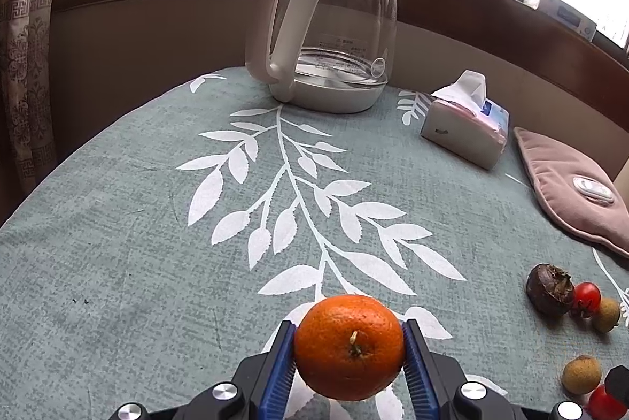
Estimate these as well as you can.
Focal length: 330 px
the orange @ <347, 344> width (real) (cm) = 4
camera range to the red tomato @ <588, 296> (cm) = 20
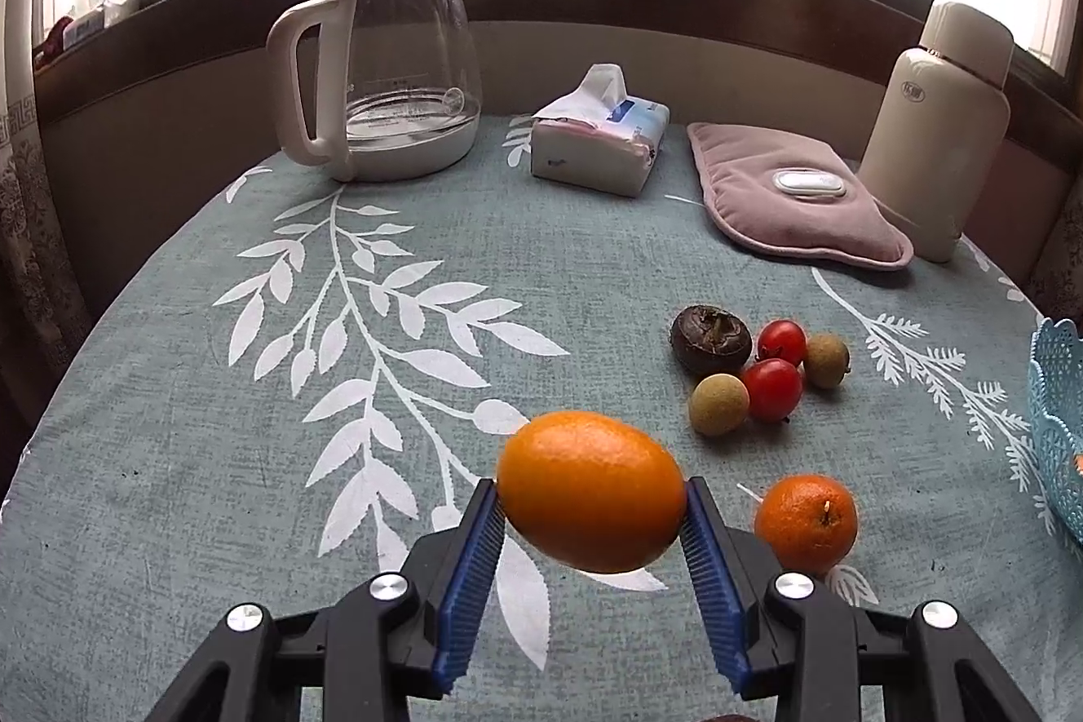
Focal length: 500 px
the tangerine @ <589, 488> width (real) (cm) = 4
camera range to the tissue pack @ <598, 138> (cm) = 35
